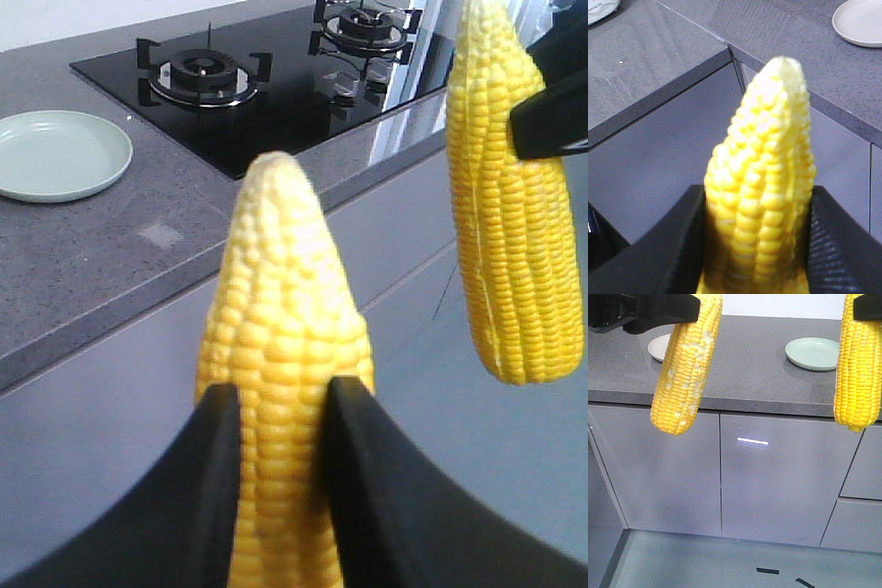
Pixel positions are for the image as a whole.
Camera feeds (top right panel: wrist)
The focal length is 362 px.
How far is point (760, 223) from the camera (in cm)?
10.1
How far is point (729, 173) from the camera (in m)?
0.103
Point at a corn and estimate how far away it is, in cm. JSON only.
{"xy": [766, 177], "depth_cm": 9.9}
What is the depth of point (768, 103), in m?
0.097
